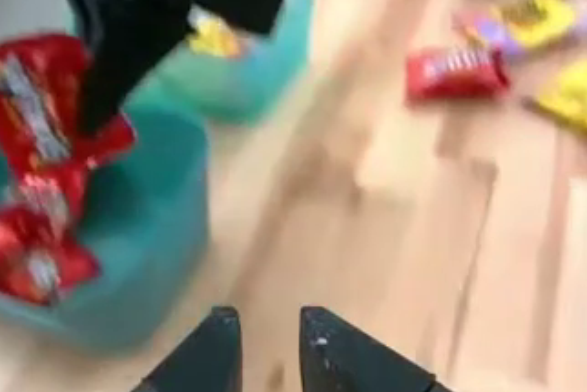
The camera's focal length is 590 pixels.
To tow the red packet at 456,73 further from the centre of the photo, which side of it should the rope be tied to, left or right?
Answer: right
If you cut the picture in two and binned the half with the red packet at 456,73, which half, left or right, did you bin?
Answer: right
